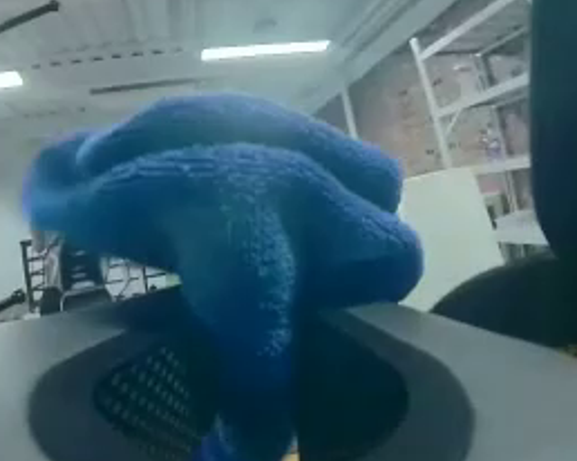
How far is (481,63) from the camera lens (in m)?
2.199

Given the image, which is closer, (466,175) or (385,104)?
(466,175)

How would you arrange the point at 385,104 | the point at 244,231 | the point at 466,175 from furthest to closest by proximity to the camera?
the point at 385,104
the point at 466,175
the point at 244,231

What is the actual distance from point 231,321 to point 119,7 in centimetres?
336.1

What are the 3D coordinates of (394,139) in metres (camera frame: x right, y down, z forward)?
(1.212, -0.969, 3.642)

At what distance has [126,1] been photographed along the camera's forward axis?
7.451 ft

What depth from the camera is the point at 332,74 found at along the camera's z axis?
4.205 metres

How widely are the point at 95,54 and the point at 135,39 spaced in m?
0.614

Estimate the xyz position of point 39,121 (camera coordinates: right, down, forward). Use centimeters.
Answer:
(-376.0, -140.0, 411.3)

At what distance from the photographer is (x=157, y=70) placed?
3662 millimetres

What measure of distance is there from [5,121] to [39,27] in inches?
98.59

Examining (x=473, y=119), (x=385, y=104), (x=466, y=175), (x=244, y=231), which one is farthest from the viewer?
(x=385, y=104)

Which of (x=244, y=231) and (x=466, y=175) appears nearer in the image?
(x=244, y=231)

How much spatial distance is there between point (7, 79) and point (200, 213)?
337.2 cm

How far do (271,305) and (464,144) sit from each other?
306.2 cm

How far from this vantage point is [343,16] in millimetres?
3215

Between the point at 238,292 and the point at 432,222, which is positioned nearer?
the point at 238,292

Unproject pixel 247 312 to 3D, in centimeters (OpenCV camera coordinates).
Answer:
(-1.0, 1.9, 8.2)

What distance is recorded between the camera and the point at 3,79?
2104mm

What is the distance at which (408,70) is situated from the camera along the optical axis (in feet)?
10.008

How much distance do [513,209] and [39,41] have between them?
457.7cm

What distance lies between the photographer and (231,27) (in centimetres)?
316.2

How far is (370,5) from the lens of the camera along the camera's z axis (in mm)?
2397
